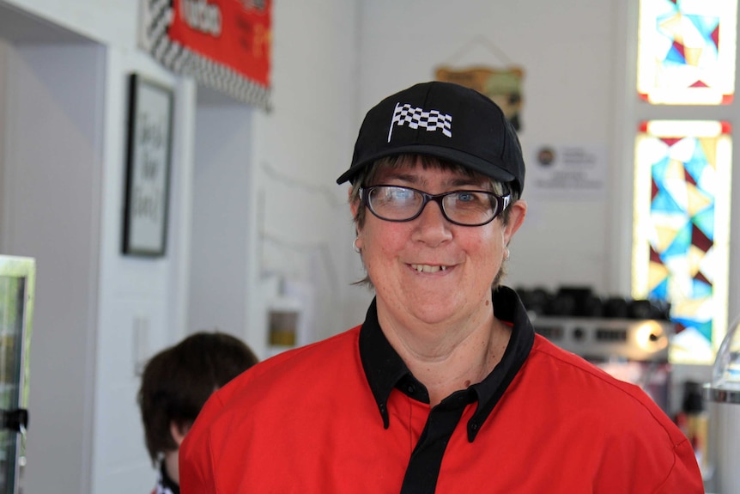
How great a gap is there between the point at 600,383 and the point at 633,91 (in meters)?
4.77

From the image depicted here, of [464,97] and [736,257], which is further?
[736,257]

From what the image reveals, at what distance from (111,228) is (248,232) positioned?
1266 mm

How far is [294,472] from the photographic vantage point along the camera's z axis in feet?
4.53

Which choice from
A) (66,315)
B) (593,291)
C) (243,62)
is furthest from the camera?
(593,291)

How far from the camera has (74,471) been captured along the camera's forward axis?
3131 millimetres

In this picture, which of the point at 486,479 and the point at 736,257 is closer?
the point at 486,479

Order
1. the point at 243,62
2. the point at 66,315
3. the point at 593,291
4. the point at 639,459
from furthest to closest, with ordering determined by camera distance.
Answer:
the point at 593,291 > the point at 243,62 > the point at 66,315 > the point at 639,459

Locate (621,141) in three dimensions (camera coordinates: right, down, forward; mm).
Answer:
(1434, -603, 5770)

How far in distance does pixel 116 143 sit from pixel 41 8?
0.54 metres

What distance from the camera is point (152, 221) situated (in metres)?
3.53

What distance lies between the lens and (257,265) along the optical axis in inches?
181

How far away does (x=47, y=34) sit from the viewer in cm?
308

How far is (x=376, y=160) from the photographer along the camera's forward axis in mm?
1399

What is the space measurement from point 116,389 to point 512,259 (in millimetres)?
2889

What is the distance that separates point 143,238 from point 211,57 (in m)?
0.88

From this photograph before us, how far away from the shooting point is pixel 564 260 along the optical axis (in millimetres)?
5797

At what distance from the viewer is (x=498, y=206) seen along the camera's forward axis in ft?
4.60

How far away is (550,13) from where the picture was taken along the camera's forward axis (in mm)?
5848

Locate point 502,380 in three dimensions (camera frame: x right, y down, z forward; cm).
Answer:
(18, 18, 138)

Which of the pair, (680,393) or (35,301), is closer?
(35,301)

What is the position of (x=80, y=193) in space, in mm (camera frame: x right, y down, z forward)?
(-907, -167, 3162)

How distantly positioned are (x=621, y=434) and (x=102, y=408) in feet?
7.29
